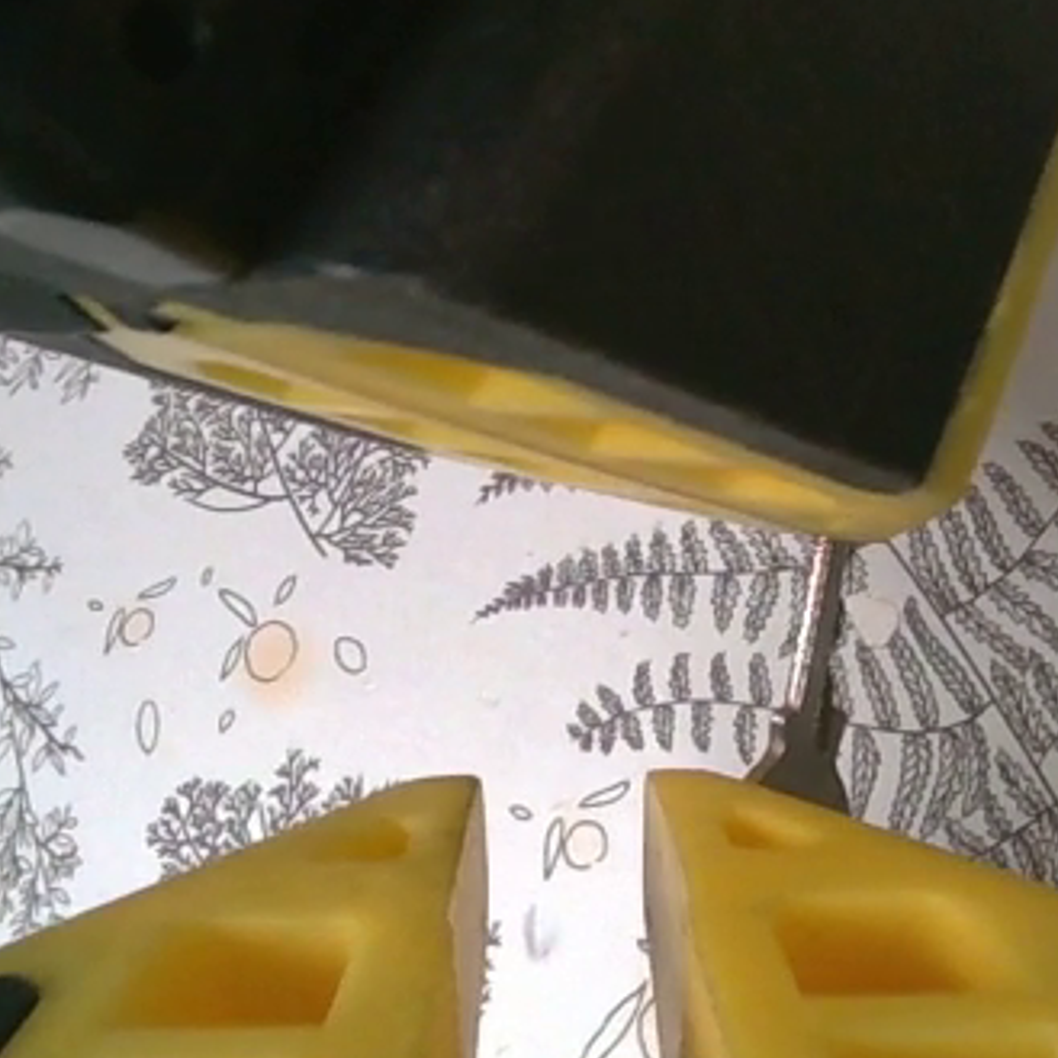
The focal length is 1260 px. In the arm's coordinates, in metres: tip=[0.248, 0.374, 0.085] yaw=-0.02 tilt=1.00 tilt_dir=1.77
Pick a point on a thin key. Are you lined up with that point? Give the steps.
Thin key: pixel (815, 770)
Spot straight below the gripper: (748, 925)
Offset right in the image ~ 0.010 m
Offset up in the image ~ 0.017 m
Image right, in the arm's axes = (cos(yaw), sin(yaw)) = (cos(-0.02), sin(-0.02)) = (1.000, -0.020)
Image up, in the arm's axes = (-sin(yaw), cos(yaw)) = (0.020, 1.000)
Move = offset right * image right + offset up * image up = 0.010 * (1.000, -0.020) + 0.017 * (0.020, 1.000) = (0.010, 0.017) m
Goal = tip + move = (0.248, 0.374) + (0.010, 0.017) = (0.258, 0.391) m
Length of the move = sqrt(0.010**2 + 0.017**2) = 0.01972 m
Lined up (within 0.02 m)? 0.01972 < 0.02, so yes
